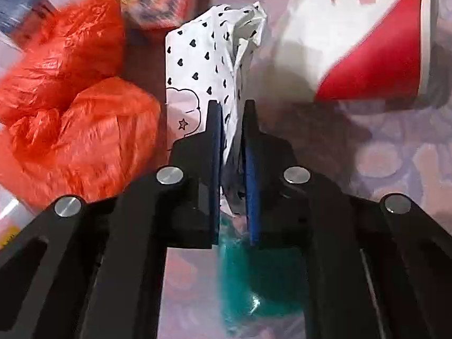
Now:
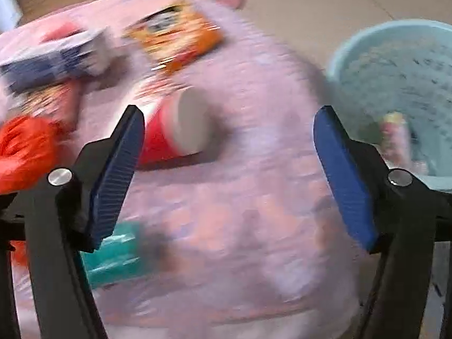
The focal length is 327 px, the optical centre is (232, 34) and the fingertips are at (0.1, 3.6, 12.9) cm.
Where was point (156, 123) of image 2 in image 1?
[394, 31]
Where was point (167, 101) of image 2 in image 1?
out of view
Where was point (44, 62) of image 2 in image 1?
out of view
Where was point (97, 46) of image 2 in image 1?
out of view
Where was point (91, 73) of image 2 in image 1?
out of view
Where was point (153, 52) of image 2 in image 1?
out of view
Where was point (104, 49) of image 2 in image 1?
out of view
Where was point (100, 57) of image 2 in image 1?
out of view
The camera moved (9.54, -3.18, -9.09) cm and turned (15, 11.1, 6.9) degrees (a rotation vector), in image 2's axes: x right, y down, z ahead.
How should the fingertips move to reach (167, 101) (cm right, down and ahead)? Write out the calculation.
In image 1: out of view, so can't triangulate
Estimated depth ≈ 22.1 cm
Right of the camera ≈ -4.5 cm
Down from the camera ≈ 4.7 cm
From the fingertips = (right, down, depth) − fingertips = (-4.5, 4.7, 22.1) − (0.1, 3.6, 12.9) = (-4.6, 1.1, 9.2) cm
Between the fingers? no
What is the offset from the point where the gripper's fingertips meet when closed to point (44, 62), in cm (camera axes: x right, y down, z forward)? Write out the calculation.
In image 1: out of view, so can't triangulate
Estimated depth ≈ 29.0 cm
Right of the camera ≈ -18.9 cm
Down from the camera ≈ 2.9 cm
From the fingertips = (right, down, depth) − fingertips = (-18.9, 2.9, 29.0) − (0.1, 3.6, 12.9) = (-19.0, -0.7, 16.1) cm
Between the fingers? no
